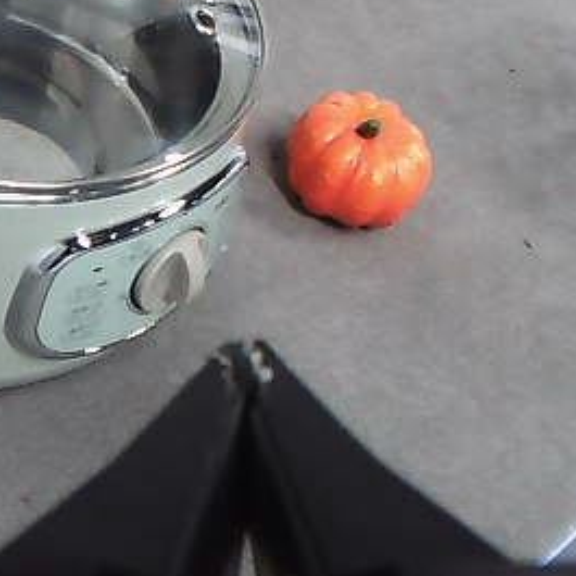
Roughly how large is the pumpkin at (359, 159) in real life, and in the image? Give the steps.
Real span ≈ 8.3 cm
Edges: (285, 159), (431, 159)
Span in pixels = 431 - 285 = 146 px
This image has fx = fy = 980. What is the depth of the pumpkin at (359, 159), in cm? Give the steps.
Distance = focal length * real span / span in pixels = 980 * 8.3 / 146 = 55.7 cm
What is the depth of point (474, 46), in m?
0.75
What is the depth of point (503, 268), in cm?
58.9
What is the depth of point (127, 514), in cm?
8.6
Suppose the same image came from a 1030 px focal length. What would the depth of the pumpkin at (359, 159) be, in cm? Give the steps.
Distance = focal length * real span / span in pixels = 1030 * 8.3 / 146 = 58.6 cm
